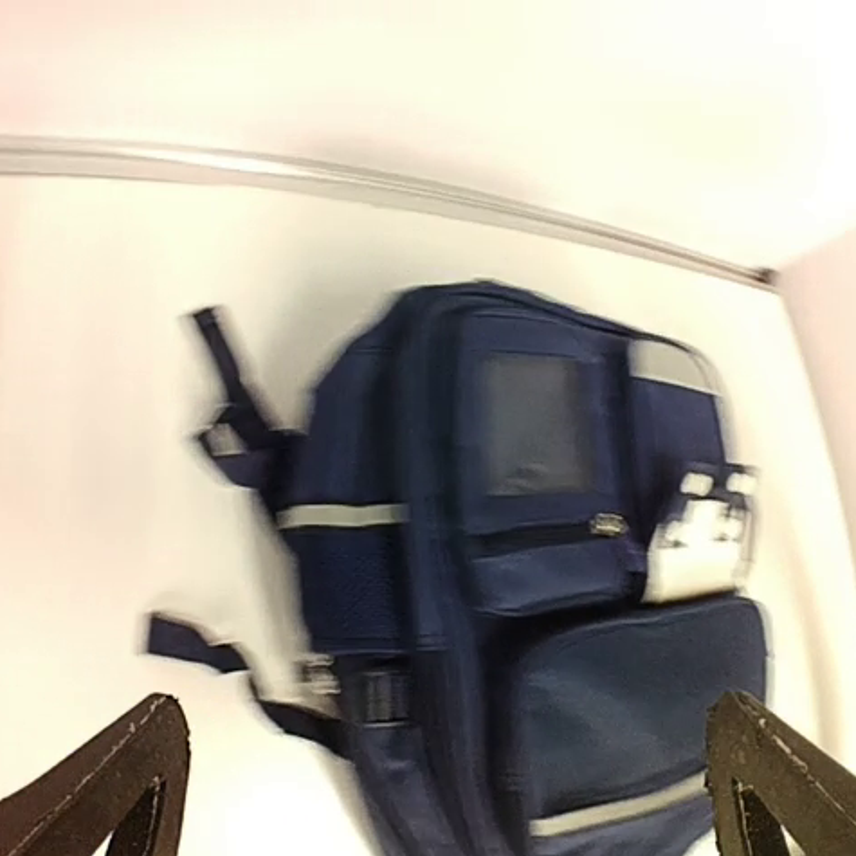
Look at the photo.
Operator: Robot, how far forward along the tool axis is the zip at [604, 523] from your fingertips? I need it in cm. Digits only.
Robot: 22.7
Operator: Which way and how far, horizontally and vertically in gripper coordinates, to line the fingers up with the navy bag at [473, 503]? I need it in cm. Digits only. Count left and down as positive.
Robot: -0.8, 7.7
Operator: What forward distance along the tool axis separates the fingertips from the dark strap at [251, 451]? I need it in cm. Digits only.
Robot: 26.5
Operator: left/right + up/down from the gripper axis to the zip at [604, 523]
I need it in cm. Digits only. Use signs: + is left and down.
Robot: -8.6, 11.7
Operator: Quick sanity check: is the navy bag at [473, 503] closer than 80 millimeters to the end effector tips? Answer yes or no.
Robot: no
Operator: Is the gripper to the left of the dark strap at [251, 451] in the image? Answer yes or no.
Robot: no
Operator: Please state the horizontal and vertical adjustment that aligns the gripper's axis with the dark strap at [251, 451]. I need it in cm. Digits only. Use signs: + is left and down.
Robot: 13.0, 9.0
